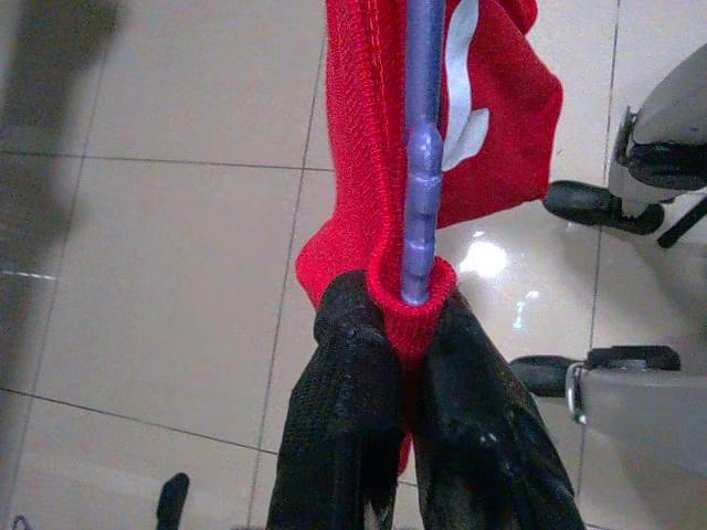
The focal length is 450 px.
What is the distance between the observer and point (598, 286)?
715mm

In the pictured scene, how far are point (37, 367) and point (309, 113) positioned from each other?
0.789 metres

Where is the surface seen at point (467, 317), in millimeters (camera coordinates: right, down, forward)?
(18, 8, 73)

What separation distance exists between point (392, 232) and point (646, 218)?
76.0 centimetres

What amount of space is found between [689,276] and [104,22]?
128.0 cm

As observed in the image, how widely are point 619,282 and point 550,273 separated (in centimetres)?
10.4

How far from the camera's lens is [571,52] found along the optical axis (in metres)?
0.764

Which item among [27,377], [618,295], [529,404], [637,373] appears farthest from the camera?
[27,377]

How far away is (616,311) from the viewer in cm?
70.5

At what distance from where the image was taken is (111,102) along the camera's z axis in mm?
992

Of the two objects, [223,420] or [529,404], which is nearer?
[529,404]

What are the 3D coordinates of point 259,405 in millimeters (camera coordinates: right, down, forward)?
(-185, 255, 834)

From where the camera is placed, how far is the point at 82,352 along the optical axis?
93.5cm

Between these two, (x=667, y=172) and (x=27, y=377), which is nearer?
(x=667, y=172)

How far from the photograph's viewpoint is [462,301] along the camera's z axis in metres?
0.076

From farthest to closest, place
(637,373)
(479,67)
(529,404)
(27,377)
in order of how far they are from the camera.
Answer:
(27,377), (637,373), (479,67), (529,404)

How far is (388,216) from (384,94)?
0.078ft

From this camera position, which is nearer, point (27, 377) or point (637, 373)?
point (637, 373)

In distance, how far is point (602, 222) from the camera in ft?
2.335

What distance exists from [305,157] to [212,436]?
563 millimetres

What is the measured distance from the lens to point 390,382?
0.064m

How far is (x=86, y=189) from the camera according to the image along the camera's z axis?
38.63 inches

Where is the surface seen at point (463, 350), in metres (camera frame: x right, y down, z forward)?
(0.016, 0.012, 0.067)
